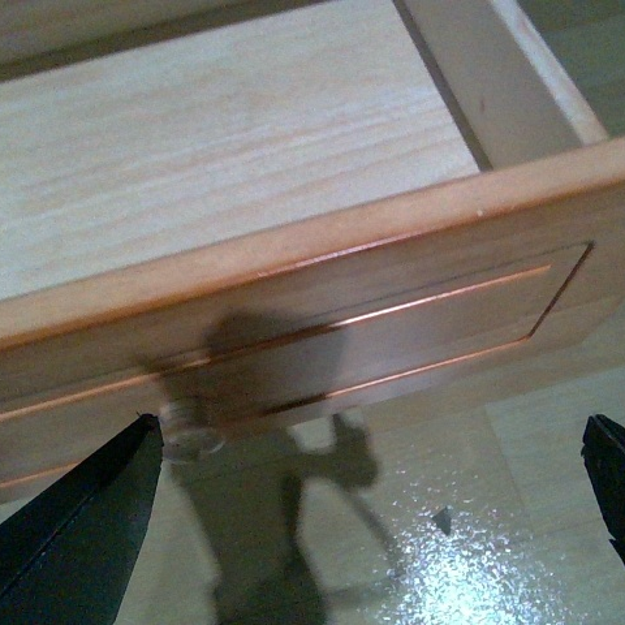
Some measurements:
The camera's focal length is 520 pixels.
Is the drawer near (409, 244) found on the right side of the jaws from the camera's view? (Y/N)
Y
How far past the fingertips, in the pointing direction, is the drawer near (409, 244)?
Moving straight along its axis, the tool tip reaches the level of the drawer near (409, 244) after 1.4 in.
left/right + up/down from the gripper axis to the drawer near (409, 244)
Aligning the claw with the drawer near (409, 244) in the end effector's frame takes 0.4 in right and 1.0 in up.
